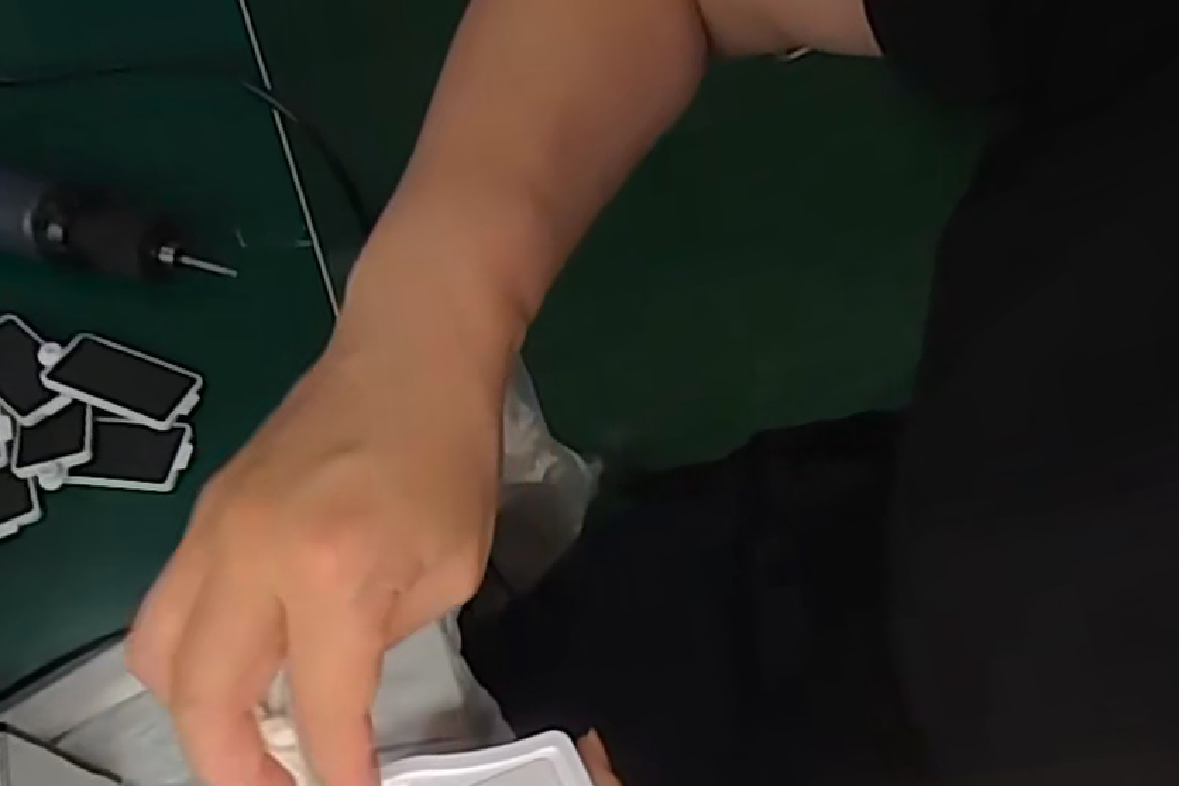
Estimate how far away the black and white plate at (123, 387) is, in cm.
41.1
